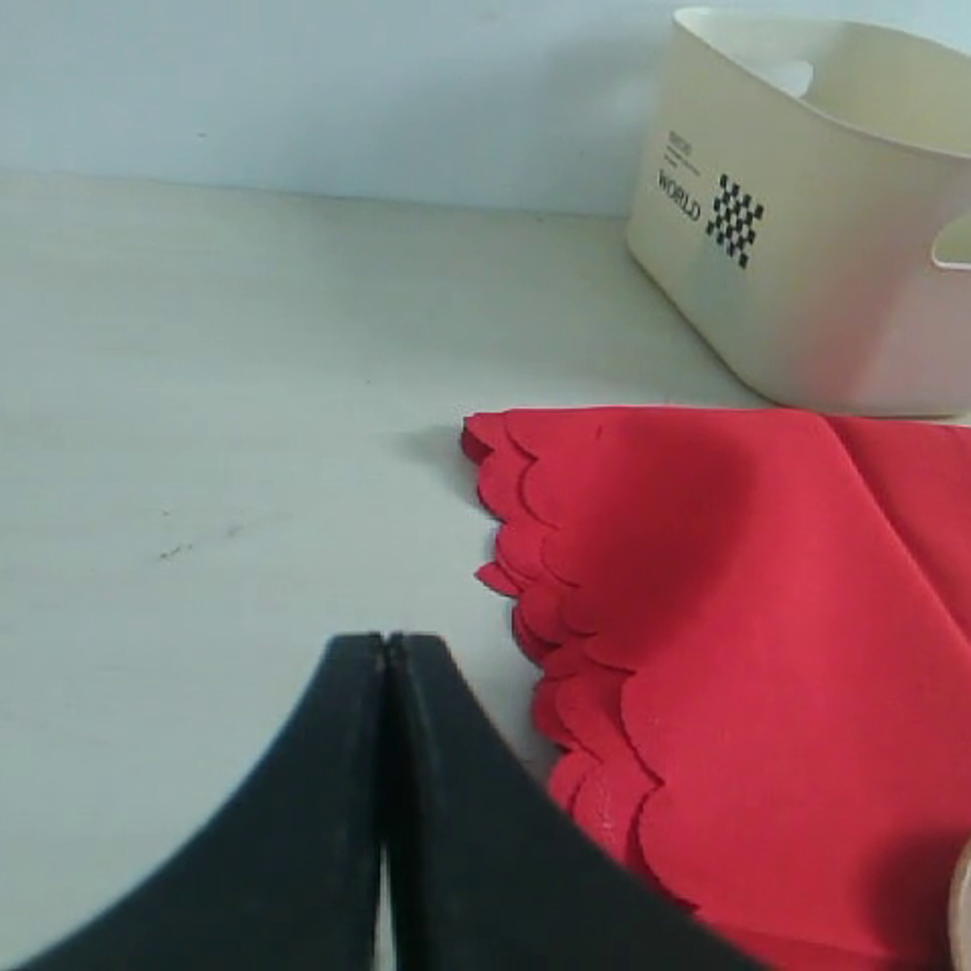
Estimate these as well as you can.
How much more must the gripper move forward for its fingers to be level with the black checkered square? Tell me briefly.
40.5 cm along the approach axis.
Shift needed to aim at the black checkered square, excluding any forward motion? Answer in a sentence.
17.5 cm to the right and 0.4 cm up should do it.
